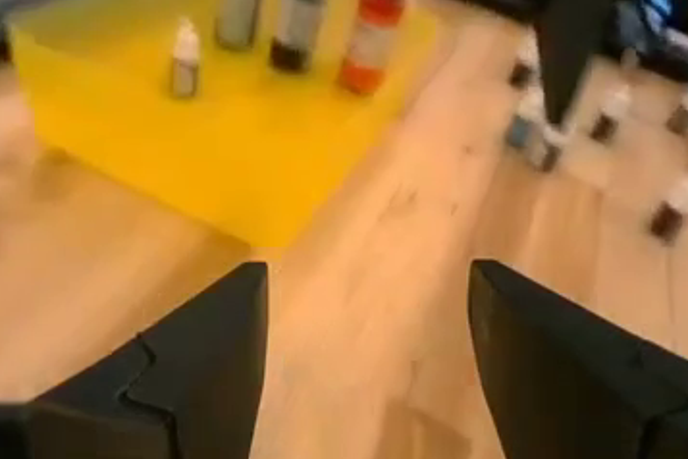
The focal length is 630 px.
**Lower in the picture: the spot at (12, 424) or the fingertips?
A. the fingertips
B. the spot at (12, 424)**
B.

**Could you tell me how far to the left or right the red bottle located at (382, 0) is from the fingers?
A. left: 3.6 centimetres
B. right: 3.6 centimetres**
B.

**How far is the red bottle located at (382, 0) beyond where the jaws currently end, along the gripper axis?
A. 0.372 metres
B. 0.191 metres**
A.

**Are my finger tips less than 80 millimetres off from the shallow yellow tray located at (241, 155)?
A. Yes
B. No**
B.

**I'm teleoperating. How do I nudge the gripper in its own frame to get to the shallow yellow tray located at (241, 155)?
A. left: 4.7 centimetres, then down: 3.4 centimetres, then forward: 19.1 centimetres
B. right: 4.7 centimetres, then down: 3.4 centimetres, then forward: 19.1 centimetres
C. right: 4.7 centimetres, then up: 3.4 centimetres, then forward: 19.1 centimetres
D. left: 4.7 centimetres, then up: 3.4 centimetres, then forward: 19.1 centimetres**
A.

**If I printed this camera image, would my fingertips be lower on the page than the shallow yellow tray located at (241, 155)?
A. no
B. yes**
B.

